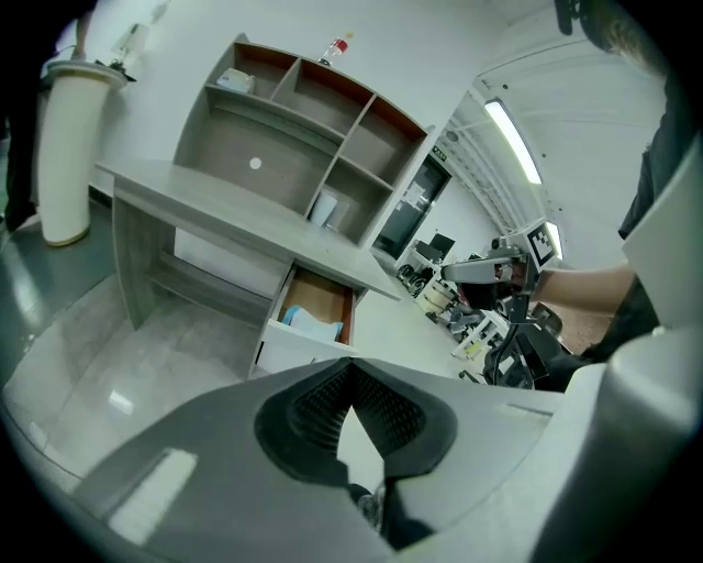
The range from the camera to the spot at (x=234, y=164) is 0.55 metres.
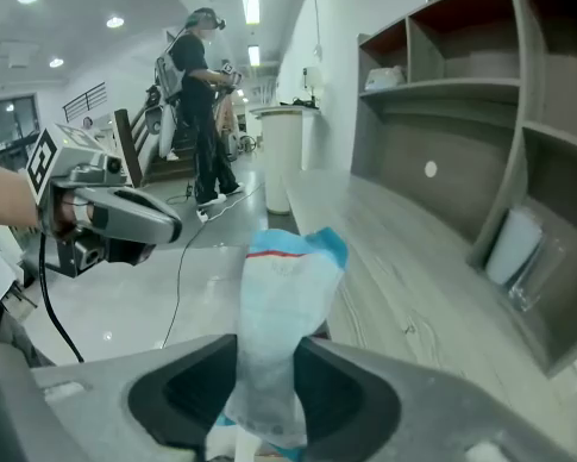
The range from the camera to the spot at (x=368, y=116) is 0.69 metres.
